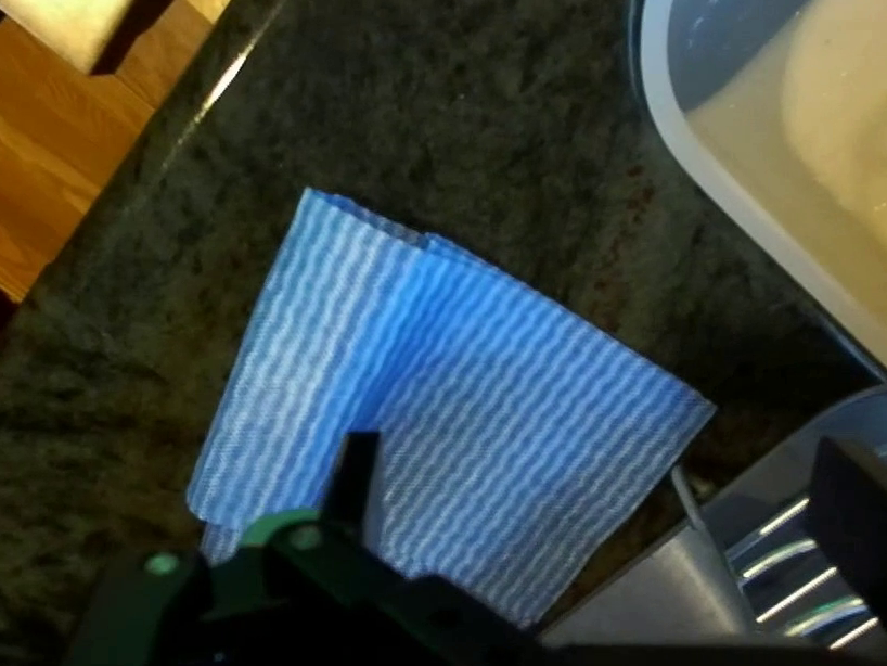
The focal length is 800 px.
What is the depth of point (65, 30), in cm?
36.9
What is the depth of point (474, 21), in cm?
26.9
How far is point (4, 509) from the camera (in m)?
0.35
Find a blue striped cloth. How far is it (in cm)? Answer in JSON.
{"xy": [407, 346], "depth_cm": 29.0}
